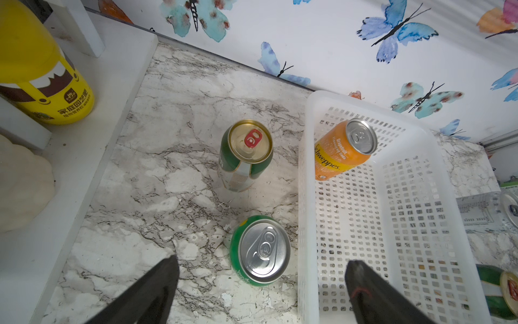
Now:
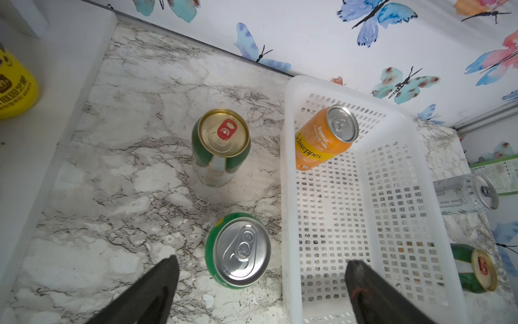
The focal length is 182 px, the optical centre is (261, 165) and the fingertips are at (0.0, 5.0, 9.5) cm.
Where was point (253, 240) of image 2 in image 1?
[274, 241]
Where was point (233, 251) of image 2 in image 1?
[256, 249]
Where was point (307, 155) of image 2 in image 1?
[325, 165]
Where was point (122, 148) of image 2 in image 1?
[156, 152]
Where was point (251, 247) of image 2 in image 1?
[272, 247]
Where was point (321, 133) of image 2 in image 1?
[340, 144]
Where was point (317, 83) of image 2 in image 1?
[337, 97]
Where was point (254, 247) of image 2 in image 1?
[274, 248]
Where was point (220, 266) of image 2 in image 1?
[244, 262]
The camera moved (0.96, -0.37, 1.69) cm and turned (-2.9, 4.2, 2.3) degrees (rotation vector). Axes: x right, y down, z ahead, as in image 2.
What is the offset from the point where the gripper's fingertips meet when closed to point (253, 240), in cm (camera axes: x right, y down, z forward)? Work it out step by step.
Match in image 1: (274, 241)
Lens distortion: small
Corrected for the turn = (274, 241) rotated by (2.9, -4.2, -2.3) degrees = (263, 230)
Disparity in x = 263 - 253 = 10 px
Pixels from centre = 263 - 261 = 2 px
Depth = (focal length * move right - pixels from centre * move ahead) / disparity = (182 * 0.96 - 2 * 1.69) / 10 = (174.72 - 3.38) / 10 = 171.34 / 10 = 17.1 cm
Right of the camera: about -0.8 cm
Down from the camera: about 6.7 cm
From the fingertips = (right, down, depth) - fingertips = (-0.8, 6.7, 17.1) - (0.0, 5.0, 9.5) = (-0.8, 1.7, 7.6) cm
Would the fingertips close on that exact spot? no
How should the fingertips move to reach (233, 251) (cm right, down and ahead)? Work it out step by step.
Match in image 1: (256, 249)
Lens distortion: small
Corrected for the turn = (256, 249) rotated by (2.9, -4.2, -2.3) degrees = (246, 239)
Disparity in x = 246 - 233 = 13 px
Pixels from centre = 246 - 261 = -15 px
Depth = (focal length * move right - pixels from centre * move ahead) / disparity = (182 * 0.96 - (-15) * 1.69) / 13 = (174.72 - (-25.35)) / 13 = 200.07 / 13 = 15.4 cm
Right of the camera: about -2.4 cm
Down from the camera: about 6.8 cm
From the fingertips = (right, down, depth) - fingertips = (-2.4, 6.8, 15.4) - (0.0, 5.0, 9.5) = (-2.4, 1.8, 5.9) cm
Would the fingertips close on that exact spot? no
